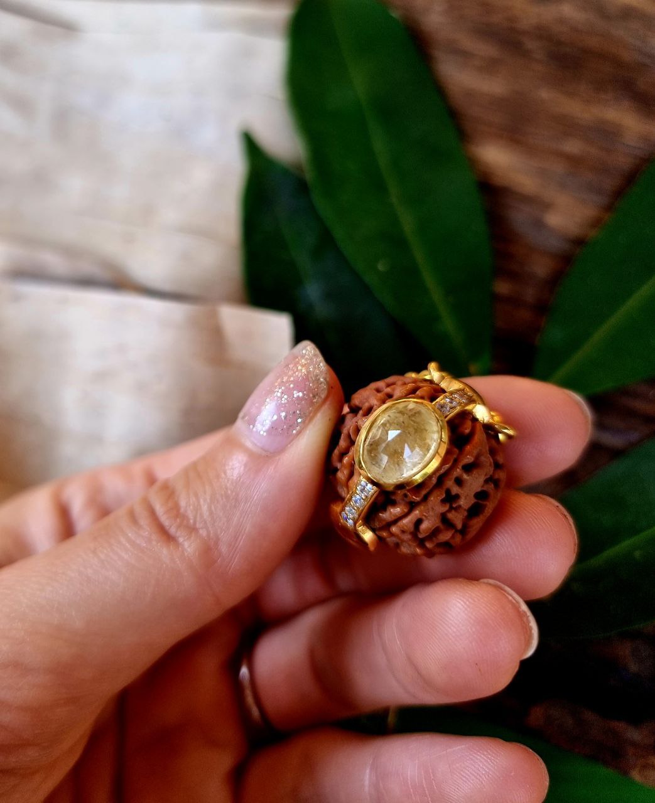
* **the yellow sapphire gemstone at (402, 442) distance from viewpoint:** 5 inches
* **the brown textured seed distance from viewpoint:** 5 inches
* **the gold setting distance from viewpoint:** 5 inches
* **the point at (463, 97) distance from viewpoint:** 7 inches
